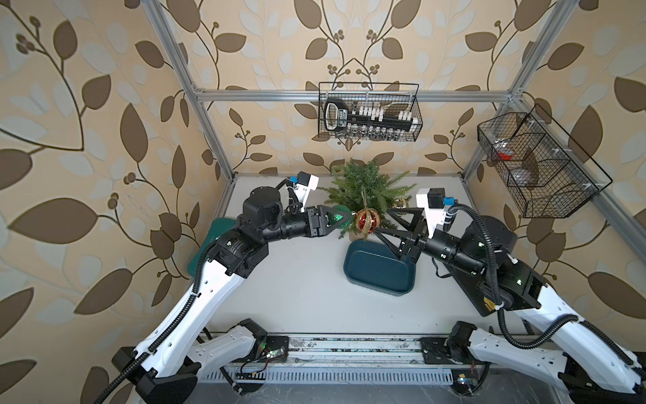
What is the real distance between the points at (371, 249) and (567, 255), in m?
0.597
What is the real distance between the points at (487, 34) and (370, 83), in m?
0.391
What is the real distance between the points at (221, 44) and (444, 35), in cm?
73.0
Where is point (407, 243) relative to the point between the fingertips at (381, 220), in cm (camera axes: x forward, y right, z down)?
-8.2, 3.3, 3.7
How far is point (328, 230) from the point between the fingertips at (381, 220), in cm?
11.9
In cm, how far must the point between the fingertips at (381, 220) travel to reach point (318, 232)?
14.0
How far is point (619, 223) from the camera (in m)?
0.565
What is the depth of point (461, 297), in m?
0.866
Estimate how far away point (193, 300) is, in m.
0.410
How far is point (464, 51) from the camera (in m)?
0.837
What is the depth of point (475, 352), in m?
0.617
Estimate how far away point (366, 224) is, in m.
0.699
